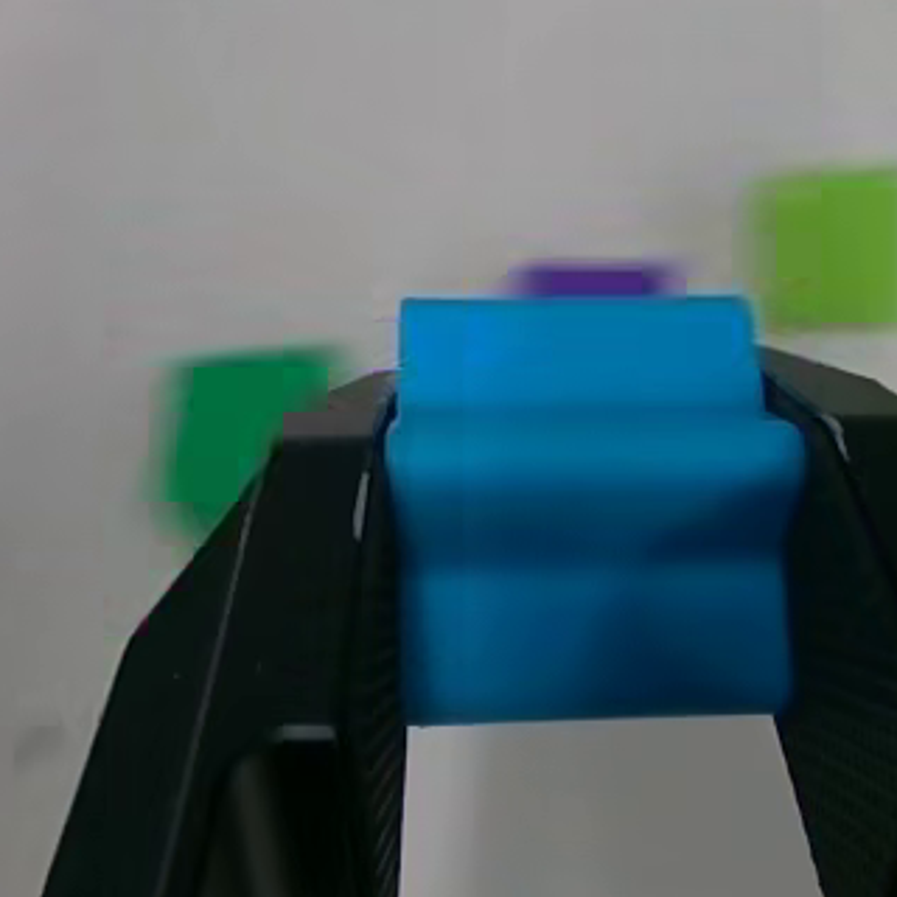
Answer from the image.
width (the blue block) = 28 mm
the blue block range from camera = 73 mm
